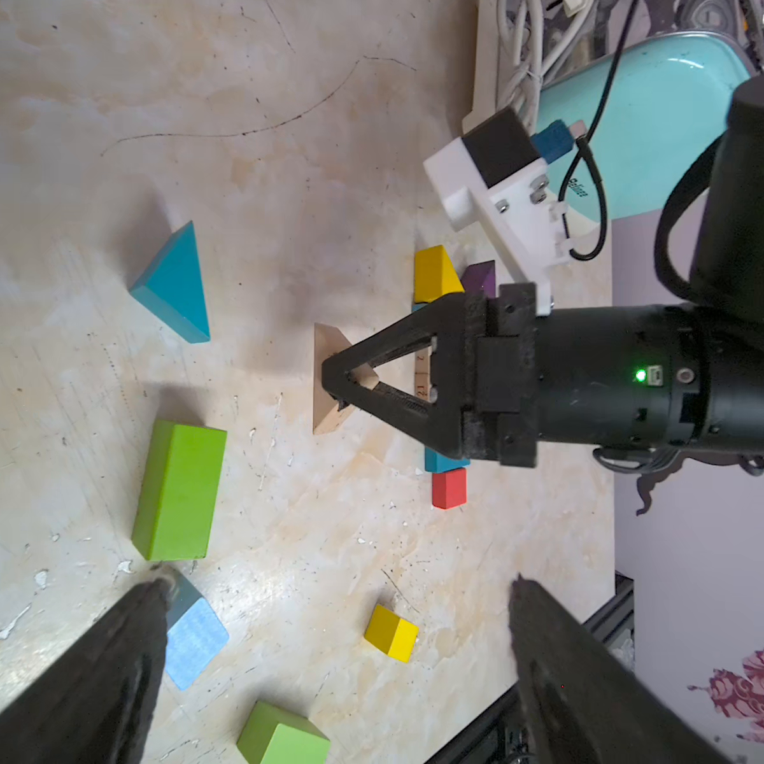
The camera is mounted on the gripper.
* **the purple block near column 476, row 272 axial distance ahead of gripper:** 13.2 inches
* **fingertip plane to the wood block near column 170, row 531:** 3.4 inches
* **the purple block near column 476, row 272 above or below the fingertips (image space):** Above
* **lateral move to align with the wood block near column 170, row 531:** Left by 3.0 inches
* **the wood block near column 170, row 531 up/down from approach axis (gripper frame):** Down by 2.7 inches
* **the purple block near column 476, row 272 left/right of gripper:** Right
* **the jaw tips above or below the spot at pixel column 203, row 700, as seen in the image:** Above
